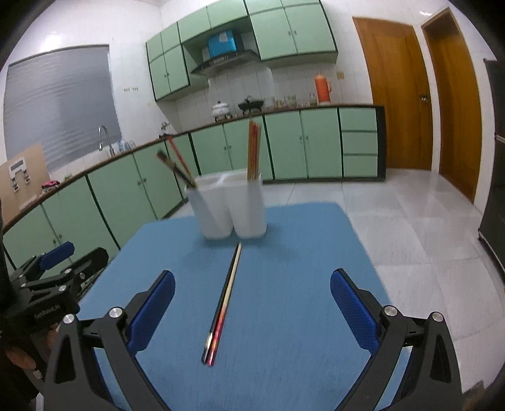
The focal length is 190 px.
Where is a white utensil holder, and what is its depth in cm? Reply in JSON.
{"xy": [244, 196], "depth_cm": 33.9}
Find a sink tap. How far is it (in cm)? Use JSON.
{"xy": [111, 150], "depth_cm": 151.4}
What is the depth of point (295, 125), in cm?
167.2
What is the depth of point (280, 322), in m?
0.209
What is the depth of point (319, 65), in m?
1.662
